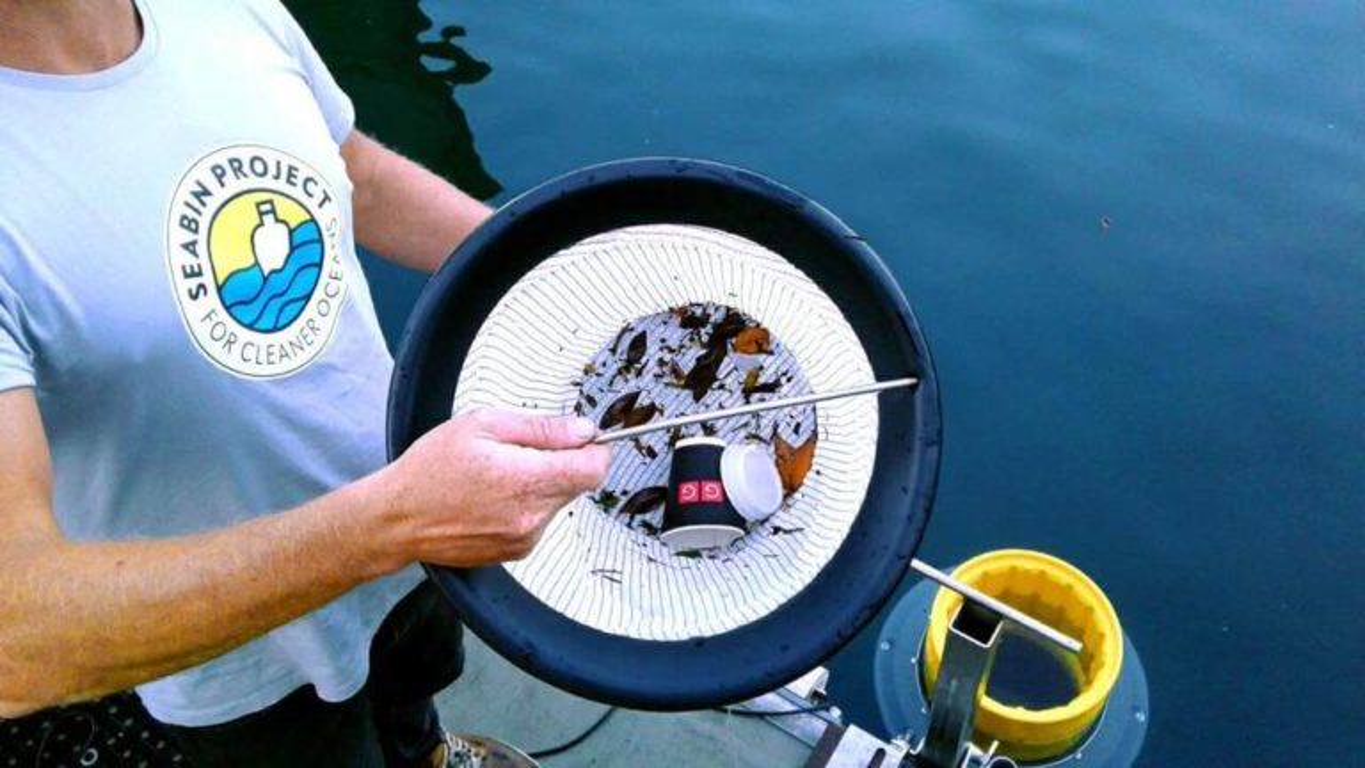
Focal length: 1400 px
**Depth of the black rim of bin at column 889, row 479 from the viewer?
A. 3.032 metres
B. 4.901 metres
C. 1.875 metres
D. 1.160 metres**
D

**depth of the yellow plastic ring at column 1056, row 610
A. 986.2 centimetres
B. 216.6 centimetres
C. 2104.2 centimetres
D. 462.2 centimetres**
B

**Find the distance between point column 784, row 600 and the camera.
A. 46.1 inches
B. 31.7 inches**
A

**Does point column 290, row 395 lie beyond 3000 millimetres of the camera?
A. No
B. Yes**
A

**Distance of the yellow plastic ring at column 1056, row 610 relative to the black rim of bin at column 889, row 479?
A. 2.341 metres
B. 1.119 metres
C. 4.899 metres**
B

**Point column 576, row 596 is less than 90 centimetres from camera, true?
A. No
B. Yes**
A

